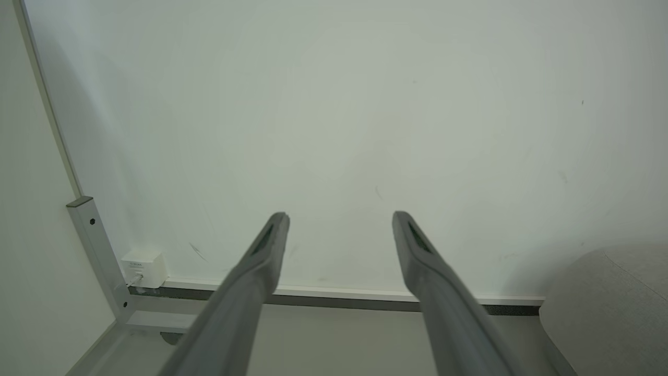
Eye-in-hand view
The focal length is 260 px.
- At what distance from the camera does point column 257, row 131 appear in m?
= 0.550
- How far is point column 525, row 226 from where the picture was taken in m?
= 0.627
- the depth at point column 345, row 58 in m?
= 0.490
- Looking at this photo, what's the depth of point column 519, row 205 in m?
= 0.604
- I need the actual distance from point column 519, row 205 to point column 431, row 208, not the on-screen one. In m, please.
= 0.212
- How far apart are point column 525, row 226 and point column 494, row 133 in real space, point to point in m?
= 0.264
